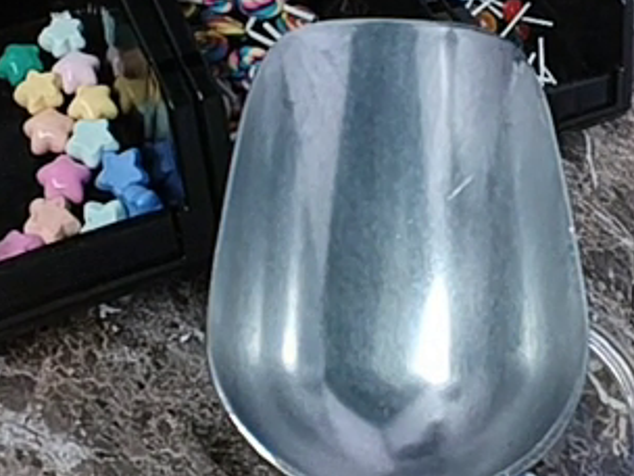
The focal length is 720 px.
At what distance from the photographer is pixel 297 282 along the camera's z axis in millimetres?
103

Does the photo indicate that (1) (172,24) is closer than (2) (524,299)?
No

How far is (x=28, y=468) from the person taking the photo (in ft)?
0.814

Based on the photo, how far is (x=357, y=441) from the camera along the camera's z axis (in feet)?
0.303

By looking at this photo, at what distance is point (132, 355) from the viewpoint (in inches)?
10.97

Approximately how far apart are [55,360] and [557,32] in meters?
0.312

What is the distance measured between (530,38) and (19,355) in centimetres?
31.8

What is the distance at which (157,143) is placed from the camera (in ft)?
0.891

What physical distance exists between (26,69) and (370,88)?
24.9cm

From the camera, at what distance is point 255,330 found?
99 mm

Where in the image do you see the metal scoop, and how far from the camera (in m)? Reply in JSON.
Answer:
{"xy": [391, 245], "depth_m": 0.106}

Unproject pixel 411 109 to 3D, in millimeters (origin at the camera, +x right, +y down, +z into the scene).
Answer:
(16, -22, 118)

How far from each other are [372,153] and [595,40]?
0.975 feet

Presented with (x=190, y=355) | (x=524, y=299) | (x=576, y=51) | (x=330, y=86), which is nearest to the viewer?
(x=524, y=299)

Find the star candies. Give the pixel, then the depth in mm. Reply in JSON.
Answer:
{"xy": [74, 130], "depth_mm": 302}

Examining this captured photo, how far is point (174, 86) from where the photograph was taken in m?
0.246

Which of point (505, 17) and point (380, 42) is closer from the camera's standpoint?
point (380, 42)

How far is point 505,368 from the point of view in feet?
0.313

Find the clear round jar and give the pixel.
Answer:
[616,458]

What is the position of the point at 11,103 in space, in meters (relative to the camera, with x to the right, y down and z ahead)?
(-0.145, -0.060, 0.312)
